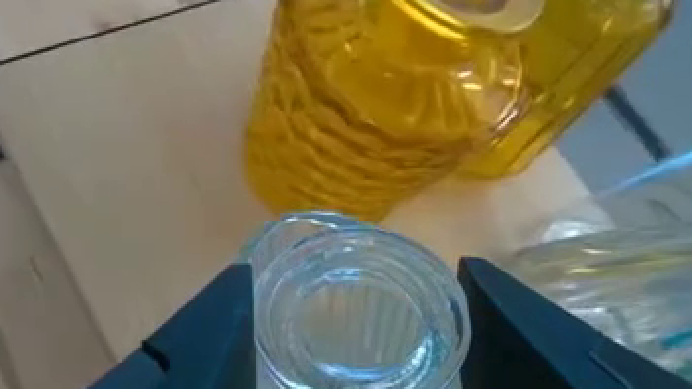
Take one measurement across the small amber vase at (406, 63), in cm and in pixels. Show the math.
Real size ≈ 6.9 cm
Edge pixels: (270, 31), (521, 90)
Apparent size = sqrt((521 - 270)^2 + (90 - 31)^2) = 258 px
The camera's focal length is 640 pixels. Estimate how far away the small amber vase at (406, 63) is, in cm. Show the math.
Distance = focal length * real size / apparent size = 640 * 6.9 / 258 = 17.1 cm
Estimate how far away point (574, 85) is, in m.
0.197
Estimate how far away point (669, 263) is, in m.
0.151
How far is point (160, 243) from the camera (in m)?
0.205
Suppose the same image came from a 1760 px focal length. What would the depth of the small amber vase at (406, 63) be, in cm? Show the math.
Distance = focal length * real size / apparent size = 1760 * 6.9 / 258 = 47.1 cm
